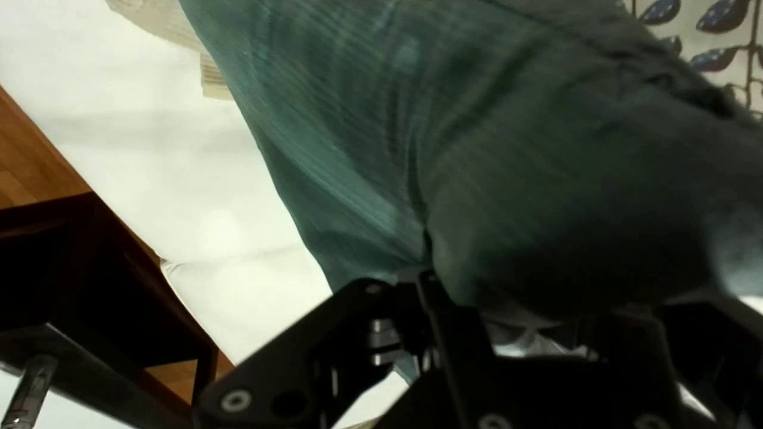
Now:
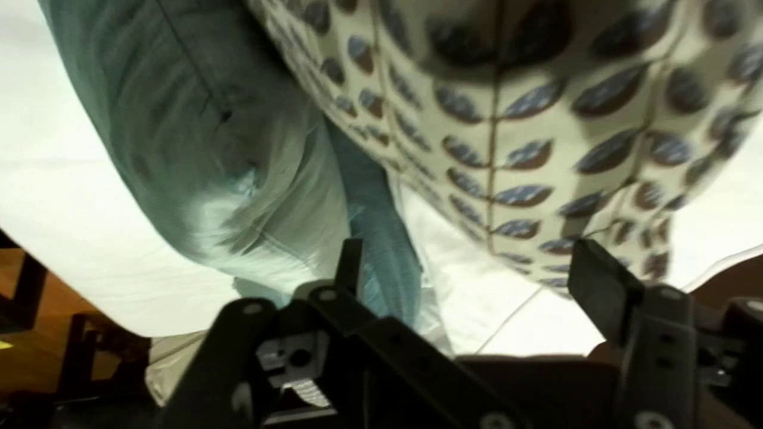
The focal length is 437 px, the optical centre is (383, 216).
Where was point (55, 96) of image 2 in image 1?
[258, 194]
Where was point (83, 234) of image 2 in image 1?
[264, 324]
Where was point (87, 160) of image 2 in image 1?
[275, 249]
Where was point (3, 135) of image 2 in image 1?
[217, 235]
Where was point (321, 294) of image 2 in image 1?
on the gripper
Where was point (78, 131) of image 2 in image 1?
[271, 223]
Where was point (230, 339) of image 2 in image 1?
on the gripper
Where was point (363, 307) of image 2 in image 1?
on the gripper
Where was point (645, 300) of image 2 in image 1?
on the gripper
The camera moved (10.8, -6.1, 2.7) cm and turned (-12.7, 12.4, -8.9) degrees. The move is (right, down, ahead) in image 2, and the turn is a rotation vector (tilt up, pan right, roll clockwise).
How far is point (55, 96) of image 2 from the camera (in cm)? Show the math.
In image 1: (258, 194)
Lens distortion: small
With the camera's turn undone = (258, 194) rotated by (12.7, -12.4, 8.9) degrees = (153, 57)
Shift in x = 153 − 55 = 98 px
Pixels from centre = 153 − 383 = -230 px
Depth = (focal length × move right − pixels from centre × move ahead) ÷ shift = (437 × 10.8 − (-230) × 2.7) ÷ 98 = (4719.6 − (-621)) ÷ 98 = 5340.6 ÷ 98 = 54.5 cm
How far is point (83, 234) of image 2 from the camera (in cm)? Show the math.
In image 1: (264, 324)
Lens distortion: small
With the camera's turn undone = (264, 324) rotated by (12.7, -12.4, 8.9) degrees = (150, 202)
Shift in x = 150 − 83 = 67 px
Pixels from centre = 150 − 383 = -233 px
Depth = (focal length × move right − pixels from centre × move ahead) ÷ shift = (437 × 10.8 − (-233) × 2.7) ÷ 67 = (4719.6 − (-629.1)) ÷ 67 = 5348.7 ÷ 67 = 79.8 cm
